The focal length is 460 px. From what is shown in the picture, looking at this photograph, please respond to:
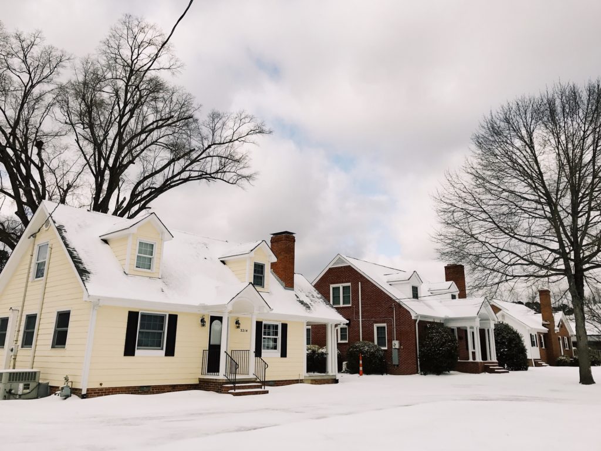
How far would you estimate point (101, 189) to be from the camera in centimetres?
2806

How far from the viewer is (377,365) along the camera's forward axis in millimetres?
26938

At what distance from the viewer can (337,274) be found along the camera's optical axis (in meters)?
31.6

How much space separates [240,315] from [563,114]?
16.5 metres

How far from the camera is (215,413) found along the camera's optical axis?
11.1 m

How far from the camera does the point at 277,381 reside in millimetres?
19031

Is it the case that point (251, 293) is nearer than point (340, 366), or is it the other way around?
point (251, 293)

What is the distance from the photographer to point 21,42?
23.0m

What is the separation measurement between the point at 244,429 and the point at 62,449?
3.18 meters

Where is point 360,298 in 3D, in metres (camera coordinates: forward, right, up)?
(30.12, 3.88, -4.73)

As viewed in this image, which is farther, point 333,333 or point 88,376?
point 333,333

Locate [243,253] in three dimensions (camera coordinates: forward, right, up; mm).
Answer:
(19453, -2410, -1174)

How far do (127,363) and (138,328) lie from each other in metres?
1.13

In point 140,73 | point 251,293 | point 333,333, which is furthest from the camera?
point 140,73

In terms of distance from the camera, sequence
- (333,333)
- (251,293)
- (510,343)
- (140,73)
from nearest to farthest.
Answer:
(251,293)
(333,333)
(140,73)
(510,343)

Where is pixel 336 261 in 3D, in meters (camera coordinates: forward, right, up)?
(31.73, 2.48, -2.44)

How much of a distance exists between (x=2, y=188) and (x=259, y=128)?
1449 centimetres

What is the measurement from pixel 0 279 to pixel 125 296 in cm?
747

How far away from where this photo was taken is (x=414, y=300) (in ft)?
97.0

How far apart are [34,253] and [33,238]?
0.61 m

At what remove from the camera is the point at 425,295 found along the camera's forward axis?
32406mm

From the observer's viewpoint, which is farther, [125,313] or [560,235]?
[560,235]

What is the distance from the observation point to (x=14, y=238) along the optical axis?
25672 mm
